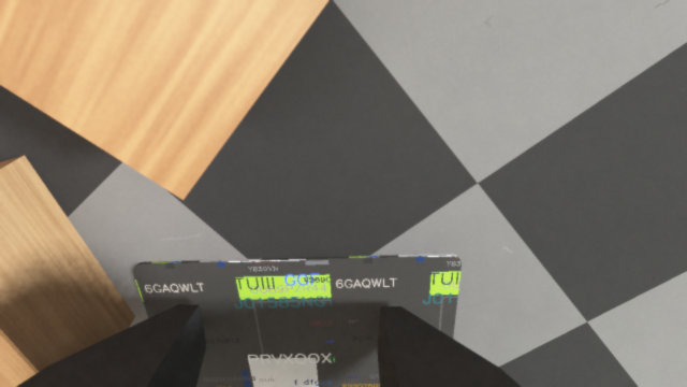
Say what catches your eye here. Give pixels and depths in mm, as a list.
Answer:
- card [301, 313]: 118 mm
- block [149, 72]: 53 mm

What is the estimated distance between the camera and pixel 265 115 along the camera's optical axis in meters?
0.09

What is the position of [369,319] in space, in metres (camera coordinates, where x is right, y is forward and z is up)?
(0.007, 0.119, -0.035)

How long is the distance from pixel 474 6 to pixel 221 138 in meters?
0.06

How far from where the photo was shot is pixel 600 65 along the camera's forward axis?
0.284 ft

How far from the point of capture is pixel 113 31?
0.167ft

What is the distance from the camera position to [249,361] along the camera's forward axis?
12.7 cm

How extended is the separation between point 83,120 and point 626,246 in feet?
0.39

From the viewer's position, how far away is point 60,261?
99 mm

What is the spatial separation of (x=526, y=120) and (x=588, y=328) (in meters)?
0.07

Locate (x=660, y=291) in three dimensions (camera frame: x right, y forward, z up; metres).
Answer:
(0.085, 0.114, -0.026)

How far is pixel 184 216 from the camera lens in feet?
0.34

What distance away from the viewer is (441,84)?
89 millimetres

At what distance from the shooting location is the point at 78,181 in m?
0.10
